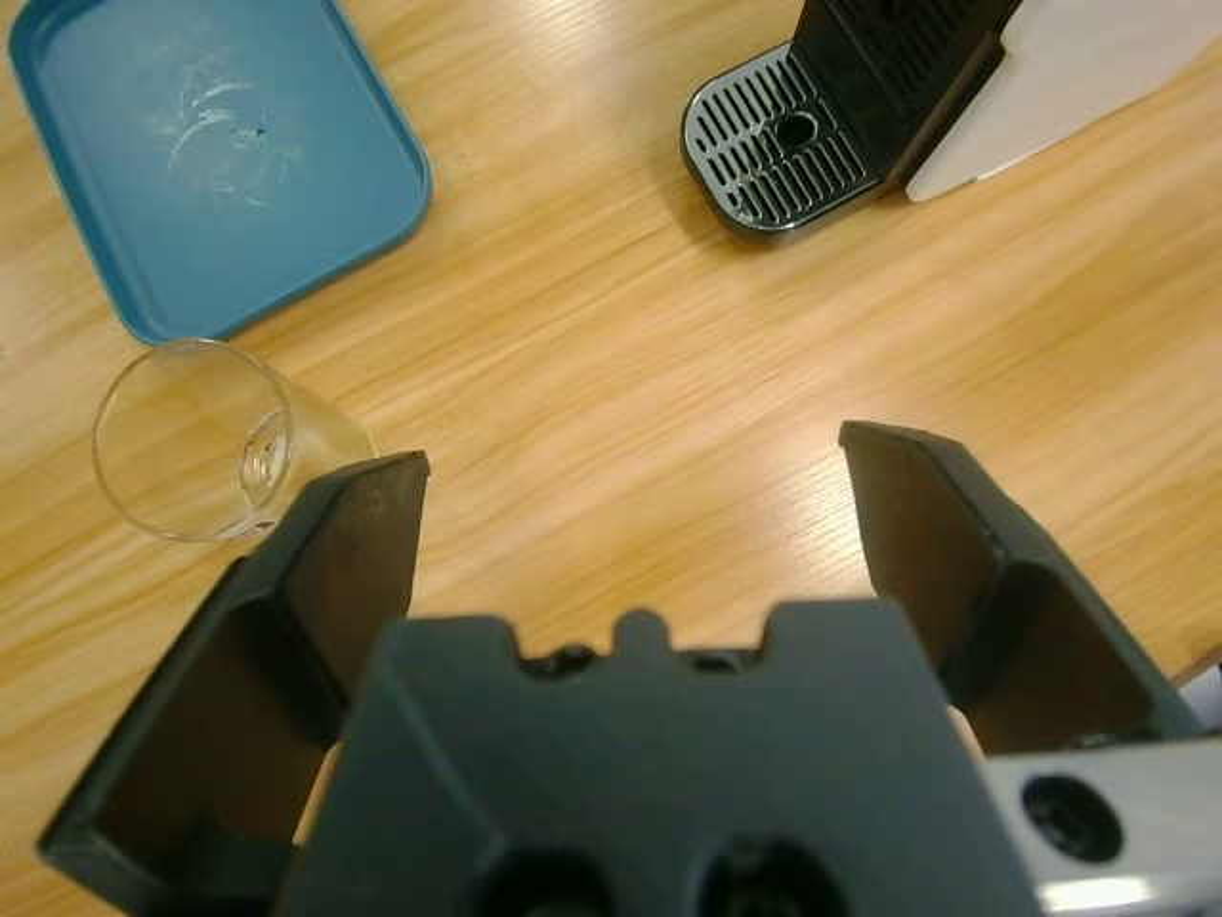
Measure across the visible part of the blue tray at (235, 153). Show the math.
True size ≈ 17.1 cm
Edge pixels: (66, 197), (366, 59)
Size in pixels = √((366 − 66)² + (197 − 59)²) = 330 px
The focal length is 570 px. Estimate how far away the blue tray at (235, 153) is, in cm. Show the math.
Depth = focal length × true size / size in pixels = 570 × 17.1 / 330 = 29.5 cm
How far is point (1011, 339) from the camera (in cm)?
28.7
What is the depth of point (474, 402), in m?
0.28
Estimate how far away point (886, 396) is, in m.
0.28
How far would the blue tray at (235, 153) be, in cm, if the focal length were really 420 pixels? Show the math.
Depth = focal length × true size / size in pixels = 420 × 17.1 / 330 = 21.8 cm
